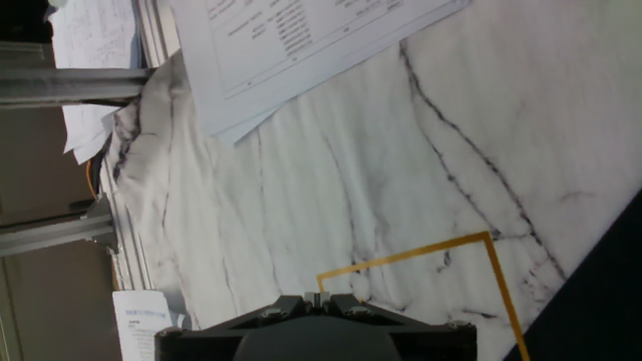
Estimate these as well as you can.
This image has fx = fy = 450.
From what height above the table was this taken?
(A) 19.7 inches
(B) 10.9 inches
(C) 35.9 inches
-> (B) 10.9 inches
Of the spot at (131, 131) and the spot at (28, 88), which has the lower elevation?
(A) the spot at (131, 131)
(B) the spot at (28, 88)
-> (A) the spot at (131, 131)
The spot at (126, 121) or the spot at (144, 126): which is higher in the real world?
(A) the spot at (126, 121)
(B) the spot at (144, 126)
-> (A) the spot at (126, 121)
